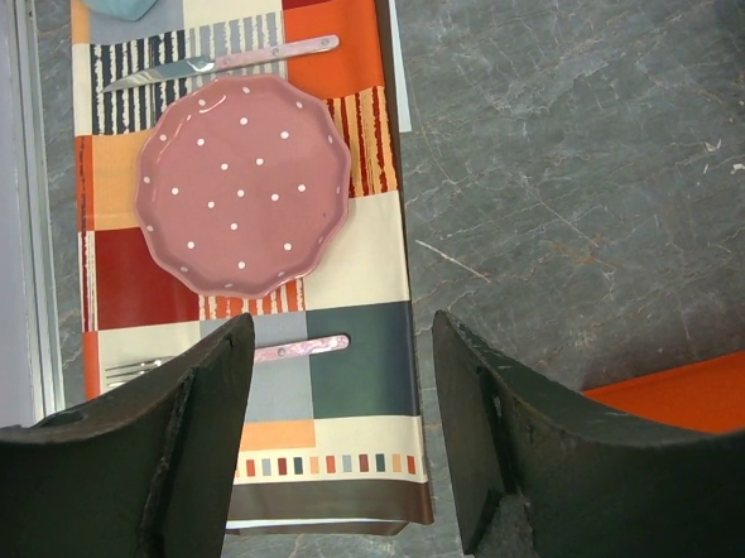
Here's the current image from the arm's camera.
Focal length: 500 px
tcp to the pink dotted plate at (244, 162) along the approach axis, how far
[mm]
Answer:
267 mm.
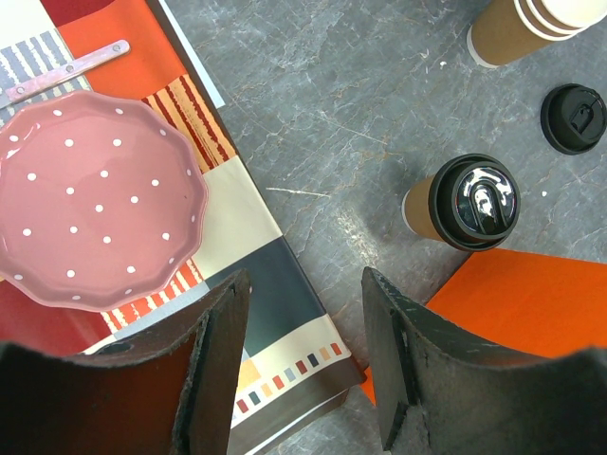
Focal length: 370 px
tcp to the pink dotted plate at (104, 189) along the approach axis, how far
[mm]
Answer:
167 mm.
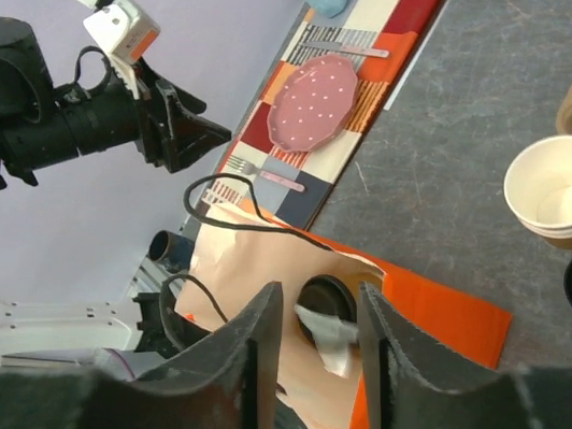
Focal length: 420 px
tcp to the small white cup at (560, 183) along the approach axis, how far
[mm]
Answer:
237 mm.
